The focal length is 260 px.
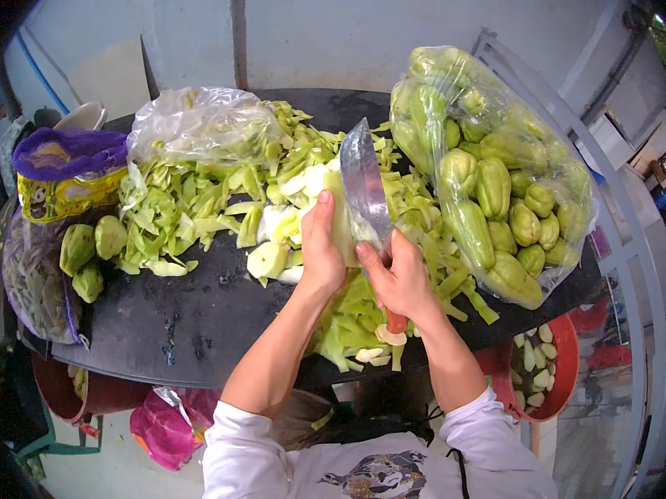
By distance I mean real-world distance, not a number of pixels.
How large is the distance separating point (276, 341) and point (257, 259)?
0.16 m

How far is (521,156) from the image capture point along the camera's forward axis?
408 millimetres

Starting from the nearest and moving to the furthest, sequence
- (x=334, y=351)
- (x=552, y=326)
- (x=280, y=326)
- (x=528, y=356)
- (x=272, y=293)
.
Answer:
(x=280, y=326) → (x=334, y=351) → (x=272, y=293) → (x=528, y=356) → (x=552, y=326)

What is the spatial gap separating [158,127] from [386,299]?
49.7cm

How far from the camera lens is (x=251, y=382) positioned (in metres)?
0.27

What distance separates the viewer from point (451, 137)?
439 mm

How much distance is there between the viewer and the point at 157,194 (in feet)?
1.25

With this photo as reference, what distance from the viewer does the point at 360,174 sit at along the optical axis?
272mm

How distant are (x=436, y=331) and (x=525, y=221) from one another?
1.032 ft

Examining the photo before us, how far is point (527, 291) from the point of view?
372 millimetres

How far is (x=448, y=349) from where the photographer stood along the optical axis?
29.8 centimetres

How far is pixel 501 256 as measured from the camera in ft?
1.30

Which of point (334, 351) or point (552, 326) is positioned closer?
point (334, 351)

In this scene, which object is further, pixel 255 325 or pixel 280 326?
pixel 255 325

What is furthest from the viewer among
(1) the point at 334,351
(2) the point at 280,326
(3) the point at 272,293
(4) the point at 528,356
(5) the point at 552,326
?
(5) the point at 552,326

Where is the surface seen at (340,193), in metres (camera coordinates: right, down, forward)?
(0.008, -0.061, 0.273)

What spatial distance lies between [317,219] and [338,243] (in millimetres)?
38

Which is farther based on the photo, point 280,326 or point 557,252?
point 557,252

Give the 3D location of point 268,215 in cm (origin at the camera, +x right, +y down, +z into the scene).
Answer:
(-11.8, -6.2, 45.5)

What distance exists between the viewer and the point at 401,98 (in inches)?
17.49

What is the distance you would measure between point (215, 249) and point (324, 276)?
0.25m

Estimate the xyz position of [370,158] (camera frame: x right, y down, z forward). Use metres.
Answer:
(0.040, -0.100, 0.265)

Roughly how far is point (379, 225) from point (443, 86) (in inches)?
13.09
